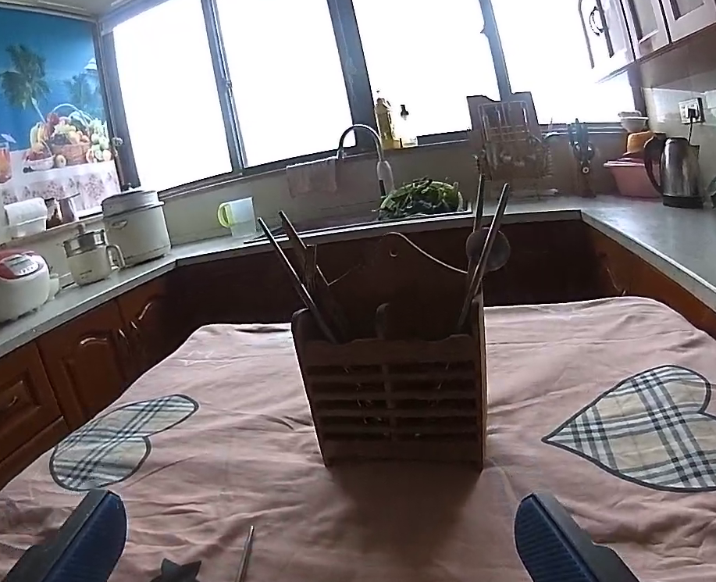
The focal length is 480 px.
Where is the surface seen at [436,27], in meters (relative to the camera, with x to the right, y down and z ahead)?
(0.386, -1.243, 2.001)

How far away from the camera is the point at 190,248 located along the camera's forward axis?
199.2 cm

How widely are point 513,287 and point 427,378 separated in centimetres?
120.9

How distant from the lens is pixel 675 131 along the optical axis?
1556mm

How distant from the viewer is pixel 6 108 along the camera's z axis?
63.78 inches

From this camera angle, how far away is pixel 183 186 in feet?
7.922

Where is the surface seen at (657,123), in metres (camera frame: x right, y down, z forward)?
(1.311, -0.774, 1.724)

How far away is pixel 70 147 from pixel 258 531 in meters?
2.379

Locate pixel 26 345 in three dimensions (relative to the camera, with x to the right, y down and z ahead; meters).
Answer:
(-0.856, 0.117, 1.030)

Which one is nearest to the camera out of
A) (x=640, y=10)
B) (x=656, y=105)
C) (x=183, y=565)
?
(x=183, y=565)

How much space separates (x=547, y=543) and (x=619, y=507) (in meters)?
0.257

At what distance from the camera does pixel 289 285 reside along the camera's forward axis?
5.398 ft

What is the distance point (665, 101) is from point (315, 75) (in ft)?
5.240

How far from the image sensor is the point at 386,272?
1.354 feet

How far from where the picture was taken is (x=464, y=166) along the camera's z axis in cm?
192.8

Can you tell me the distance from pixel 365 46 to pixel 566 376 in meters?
2.052

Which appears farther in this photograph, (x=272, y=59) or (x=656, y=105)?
(x=272, y=59)

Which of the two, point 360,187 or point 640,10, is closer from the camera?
point 640,10

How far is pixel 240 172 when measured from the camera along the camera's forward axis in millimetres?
2347

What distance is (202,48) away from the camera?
87.92 inches

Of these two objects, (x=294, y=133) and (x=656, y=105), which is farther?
(x=294, y=133)

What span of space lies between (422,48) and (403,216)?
0.969m

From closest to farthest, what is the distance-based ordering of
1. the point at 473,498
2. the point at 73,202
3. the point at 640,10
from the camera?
the point at 473,498, the point at 640,10, the point at 73,202
